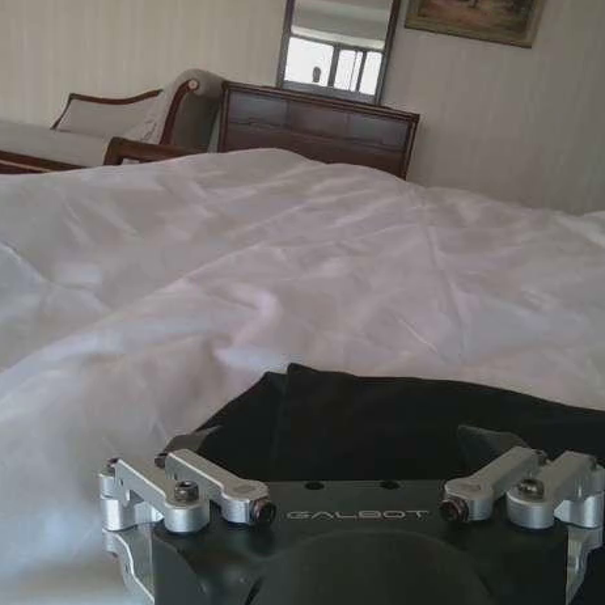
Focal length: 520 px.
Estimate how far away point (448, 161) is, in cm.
343.8
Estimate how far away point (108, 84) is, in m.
3.486
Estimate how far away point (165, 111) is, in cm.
281.9
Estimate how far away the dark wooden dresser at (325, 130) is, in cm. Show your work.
True size ≈ 113.7 cm
Edges: (221, 116), (413, 143)
Size in the image = sqrt((413 - 221)^2 + (143 - 116)^2) = 194 px
Depth = focal length * true size / size in the image = 520 * 113.7 / 194 = 304.8 cm
